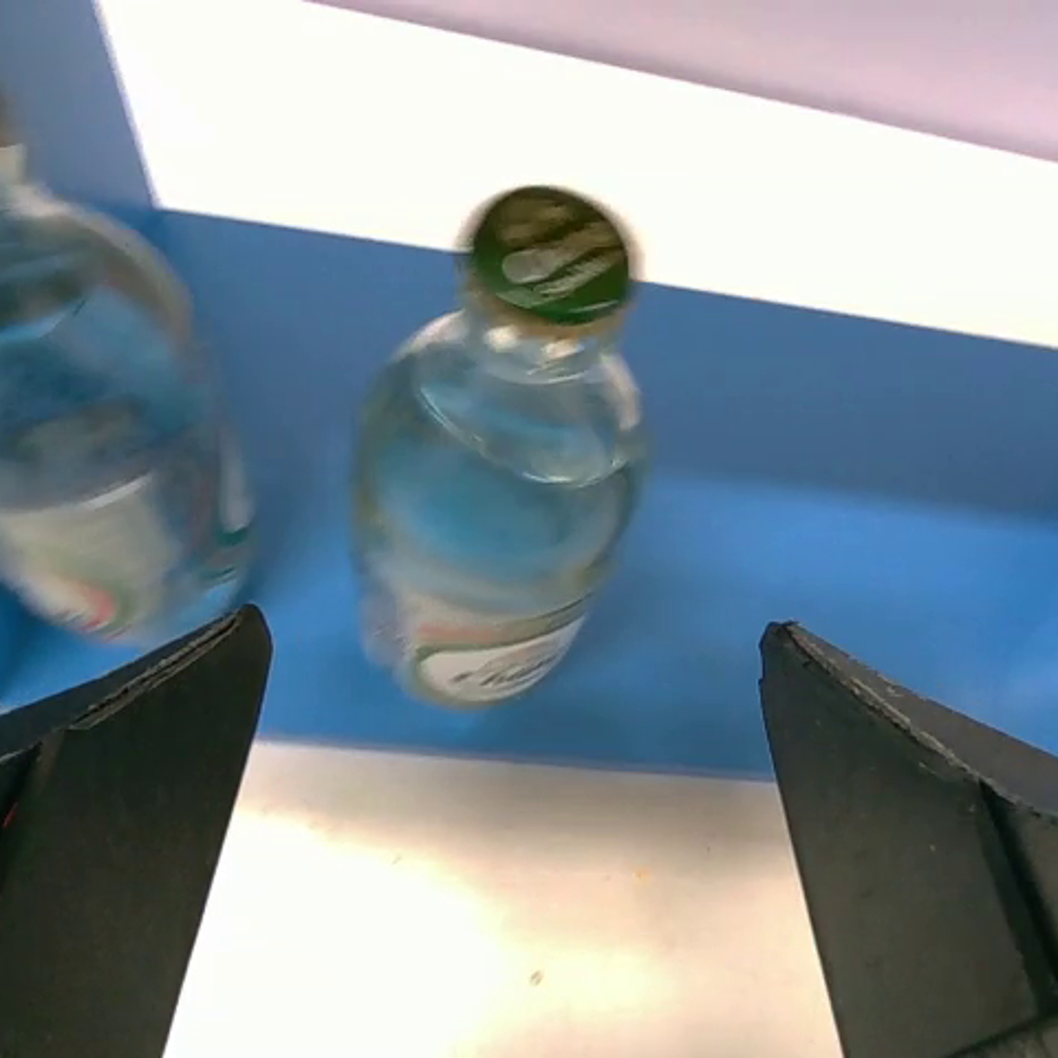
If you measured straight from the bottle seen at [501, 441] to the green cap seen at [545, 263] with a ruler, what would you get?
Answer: 3.6 centimetres
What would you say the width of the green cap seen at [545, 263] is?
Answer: 2.6 centimetres
